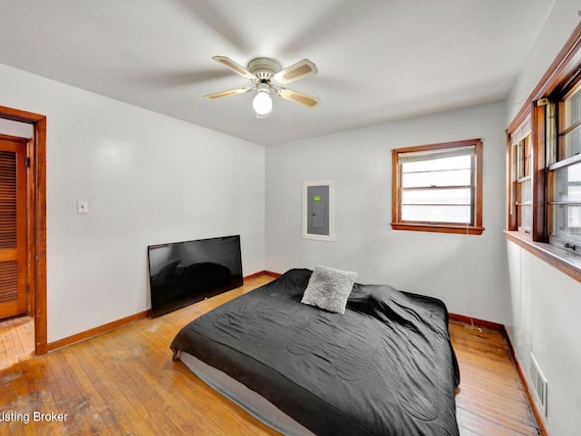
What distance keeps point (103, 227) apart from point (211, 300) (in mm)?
1657

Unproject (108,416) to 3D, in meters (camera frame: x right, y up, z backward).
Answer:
(-1.18, -1.29, -1.57)

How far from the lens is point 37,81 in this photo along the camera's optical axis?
2110 mm

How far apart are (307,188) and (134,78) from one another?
2.72 m

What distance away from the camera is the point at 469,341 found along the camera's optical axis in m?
2.58

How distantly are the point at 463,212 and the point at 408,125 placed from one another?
1.28 m

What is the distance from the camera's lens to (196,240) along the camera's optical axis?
3.50 m

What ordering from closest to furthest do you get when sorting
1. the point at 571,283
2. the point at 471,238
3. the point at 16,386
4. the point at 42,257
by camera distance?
the point at 571,283, the point at 16,386, the point at 42,257, the point at 471,238

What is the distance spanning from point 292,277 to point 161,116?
2.62m

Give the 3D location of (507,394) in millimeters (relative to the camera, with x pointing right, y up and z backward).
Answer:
(1574, -1282, -1853)

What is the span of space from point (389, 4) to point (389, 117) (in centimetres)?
195

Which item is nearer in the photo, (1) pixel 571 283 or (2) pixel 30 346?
(1) pixel 571 283

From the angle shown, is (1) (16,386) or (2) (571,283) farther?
(1) (16,386)

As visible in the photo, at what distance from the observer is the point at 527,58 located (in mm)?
1946

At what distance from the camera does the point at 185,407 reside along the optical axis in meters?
1.66

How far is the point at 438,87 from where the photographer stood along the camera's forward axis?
242 centimetres

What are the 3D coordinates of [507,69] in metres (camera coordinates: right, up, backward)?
(1.81, 1.24, -2.13)

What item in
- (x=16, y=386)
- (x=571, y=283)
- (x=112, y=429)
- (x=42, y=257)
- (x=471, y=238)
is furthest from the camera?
(x=471, y=238)

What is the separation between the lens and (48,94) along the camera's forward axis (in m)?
2.18

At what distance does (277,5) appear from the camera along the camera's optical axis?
140 cm

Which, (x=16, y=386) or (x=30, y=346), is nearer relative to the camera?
(x=16, y=386)

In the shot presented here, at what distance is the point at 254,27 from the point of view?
156 cm

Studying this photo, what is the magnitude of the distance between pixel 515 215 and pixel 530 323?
112 cm
